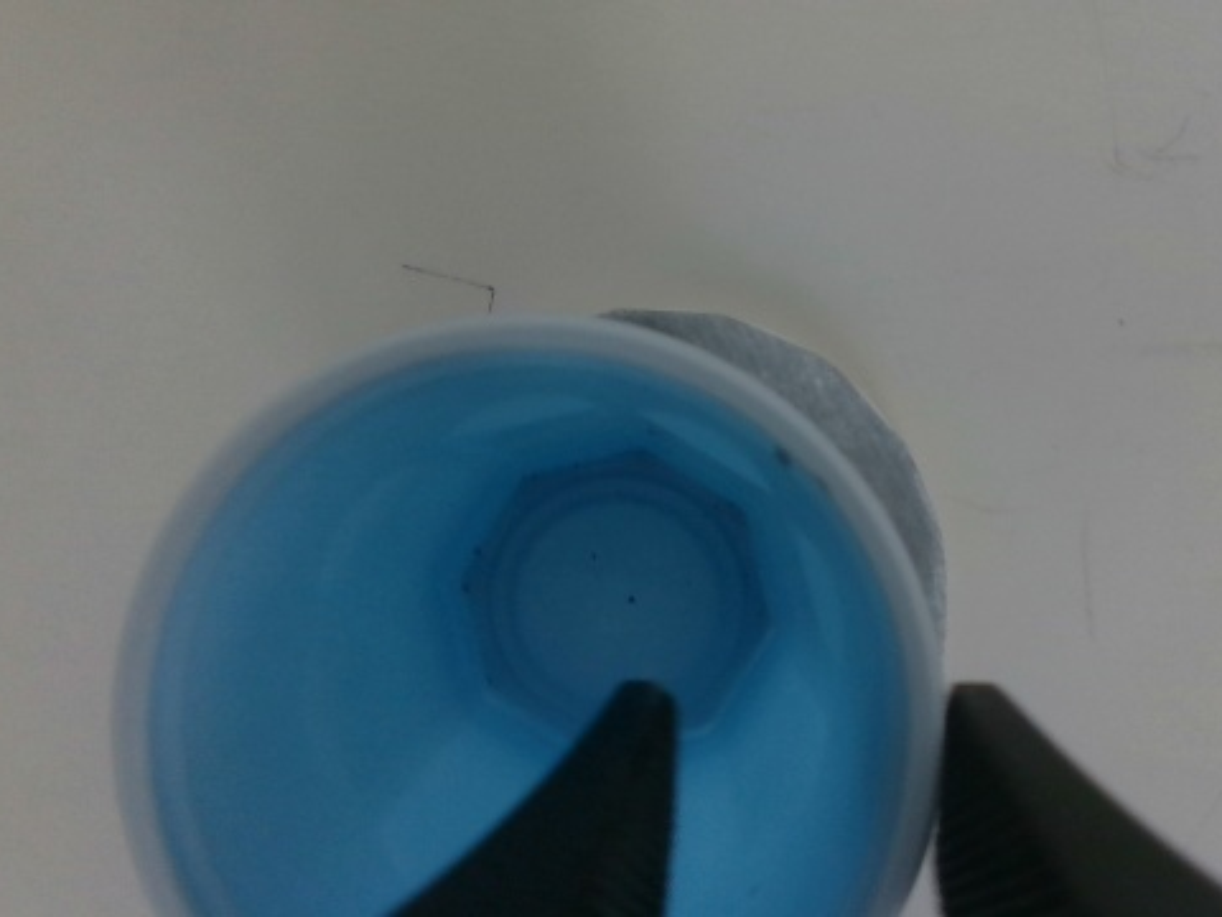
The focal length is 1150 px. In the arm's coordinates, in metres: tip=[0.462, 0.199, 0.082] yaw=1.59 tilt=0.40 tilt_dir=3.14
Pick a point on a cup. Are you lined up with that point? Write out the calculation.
Cup: at (390, 612)
Spot straight below the gripper: (792, 747)
Gap right in the picture ≈ -0.047 m
Gap up in the picture ≈ 0.016 m
Picture right, in the arm's axes = (cos(yaw), sin(yaw)) = (cos(1.59), sin(1.59)) = (-0.019, 1.000)
Picture up, in the arm's axes = (-sin(yaw), cos(yaw)) = (-1.000, -0.019)
Move = gap right × picture right + gap up × picture up = -0.047 × (-0.019, 1.000) + 0.016 × (-1.000, -0.019) = (-0.015, -0.047) m
Goal = tip + move = (0.462, 0.199) + (-0.015, -0.047) = (0.447, 0.152) m
Distance to move = √((-0.015)² + (-0.047)²) = 0.049 m
Lined up (within 0.02 m)? 0.049 ≥ 0.02, so no
